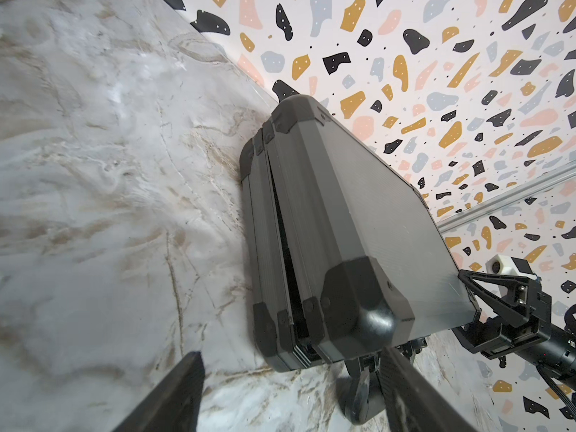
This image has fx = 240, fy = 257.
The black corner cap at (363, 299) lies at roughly 13 centimetres from the camera.
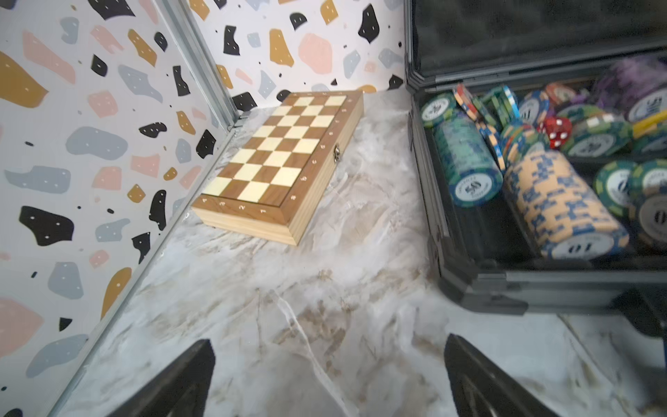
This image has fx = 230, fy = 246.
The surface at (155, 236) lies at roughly 35 centimetres from the camera.
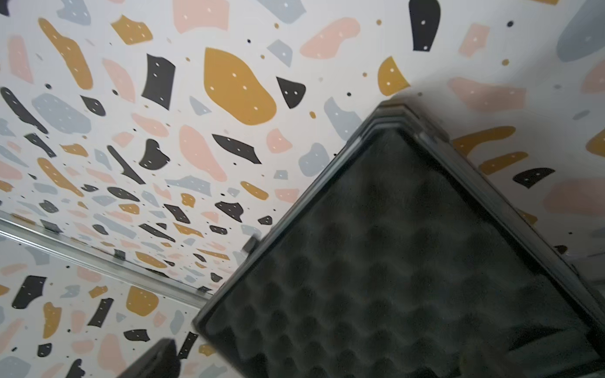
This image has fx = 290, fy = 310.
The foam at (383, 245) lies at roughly 22 centimetres from the camera.
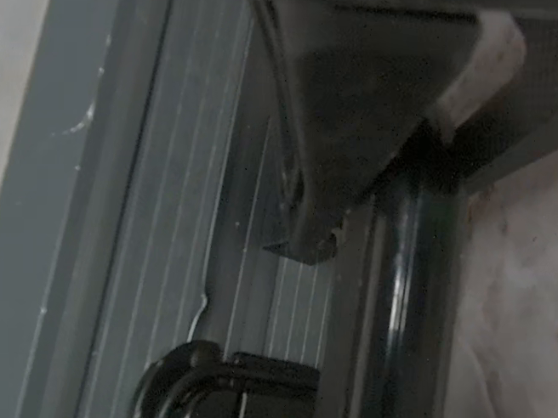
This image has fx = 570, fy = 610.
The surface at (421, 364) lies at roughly 9 centimetres from the camera.
